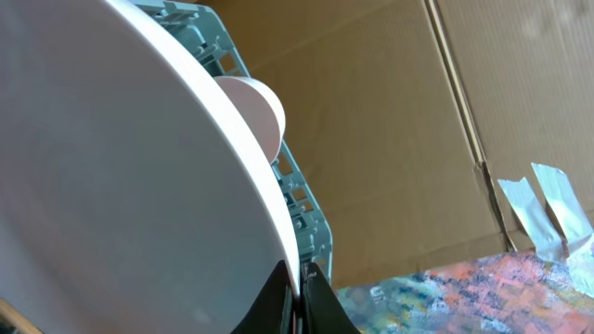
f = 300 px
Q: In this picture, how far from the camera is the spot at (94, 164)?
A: Roughly 10.9 cm.
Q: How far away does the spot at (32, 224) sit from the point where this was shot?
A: Roughly 13.2 cm.
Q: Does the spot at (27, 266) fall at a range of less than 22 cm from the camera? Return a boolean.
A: True
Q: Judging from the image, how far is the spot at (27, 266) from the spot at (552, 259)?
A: Roughly 87.3 cm.
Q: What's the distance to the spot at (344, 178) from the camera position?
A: Roughly 71.7 cm.
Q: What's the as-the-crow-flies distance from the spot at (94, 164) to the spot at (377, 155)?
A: Roughly 63.3 cm.
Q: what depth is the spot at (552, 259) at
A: Roughly 65.6 cm.
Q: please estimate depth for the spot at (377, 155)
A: Roughly 68.8 cm.
